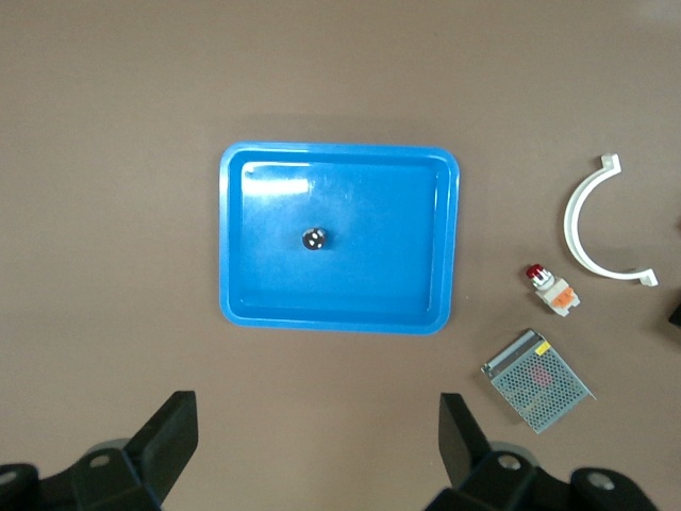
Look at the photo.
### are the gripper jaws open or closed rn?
Open

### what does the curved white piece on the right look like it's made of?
White plastic, by the look

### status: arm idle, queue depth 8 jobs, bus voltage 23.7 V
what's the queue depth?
8 jobs

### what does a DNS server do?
It translates domain names into IP addresses.

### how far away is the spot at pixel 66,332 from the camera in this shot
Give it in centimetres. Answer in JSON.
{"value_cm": 64.2}

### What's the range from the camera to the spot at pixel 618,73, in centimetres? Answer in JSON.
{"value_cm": 57.2}

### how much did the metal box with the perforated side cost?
Can't tell its price from a photo.

